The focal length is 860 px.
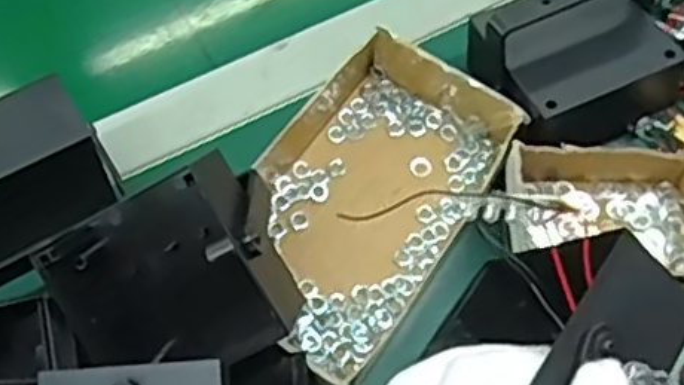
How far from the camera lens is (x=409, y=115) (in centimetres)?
48.7

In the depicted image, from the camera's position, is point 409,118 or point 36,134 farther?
point 409,118

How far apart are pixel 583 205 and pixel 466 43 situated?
0.114 meters

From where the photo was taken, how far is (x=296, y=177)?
18.47 inches

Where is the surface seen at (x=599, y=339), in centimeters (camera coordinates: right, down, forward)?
(8.0, 4.6, 27.2)

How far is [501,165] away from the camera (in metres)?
0.444

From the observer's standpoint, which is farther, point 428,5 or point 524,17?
point 428,5

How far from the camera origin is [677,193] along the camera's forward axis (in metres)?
0.468

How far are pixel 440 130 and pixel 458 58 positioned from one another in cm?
4.9

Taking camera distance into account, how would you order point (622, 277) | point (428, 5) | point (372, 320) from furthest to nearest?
1. point (428, 5)
2. point (372, 320)
3. point (622, 277)

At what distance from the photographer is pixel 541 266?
32.3cm

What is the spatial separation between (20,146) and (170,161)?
86 mm

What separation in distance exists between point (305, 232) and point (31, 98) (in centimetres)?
15.3

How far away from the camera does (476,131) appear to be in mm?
476

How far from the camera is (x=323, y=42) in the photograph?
1.691 ft

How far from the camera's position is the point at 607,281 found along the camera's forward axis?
284mm

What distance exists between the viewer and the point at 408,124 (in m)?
0.486

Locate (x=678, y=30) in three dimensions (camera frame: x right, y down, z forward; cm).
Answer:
(19.4, -9.3, 50.3)

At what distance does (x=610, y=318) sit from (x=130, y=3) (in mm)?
681

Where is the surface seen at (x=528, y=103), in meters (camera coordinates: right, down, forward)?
(0.096, -0.046, 0.447)

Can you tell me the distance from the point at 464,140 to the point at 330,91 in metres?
0.079

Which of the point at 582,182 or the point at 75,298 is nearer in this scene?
the point at 75,298

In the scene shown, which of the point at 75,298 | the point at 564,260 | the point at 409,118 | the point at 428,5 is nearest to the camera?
the point at 564,260
